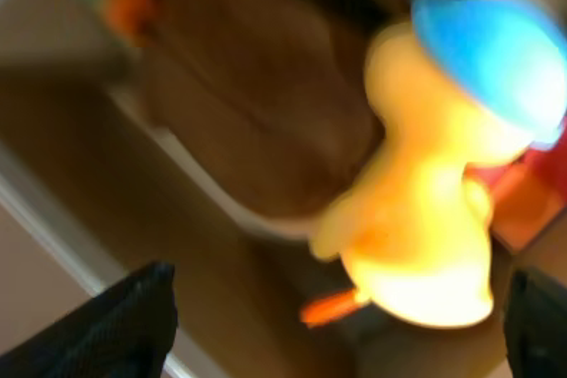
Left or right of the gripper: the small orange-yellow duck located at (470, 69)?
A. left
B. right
B. right
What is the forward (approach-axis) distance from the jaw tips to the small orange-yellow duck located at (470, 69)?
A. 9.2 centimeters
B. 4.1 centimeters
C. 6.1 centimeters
B. 4.1 centimeters
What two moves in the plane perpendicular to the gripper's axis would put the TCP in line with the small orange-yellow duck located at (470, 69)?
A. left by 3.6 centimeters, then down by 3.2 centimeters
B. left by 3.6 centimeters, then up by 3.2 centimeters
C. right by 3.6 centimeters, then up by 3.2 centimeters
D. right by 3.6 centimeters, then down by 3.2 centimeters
C. right by 3.6 centimeters, then up by 3.2 centimeters
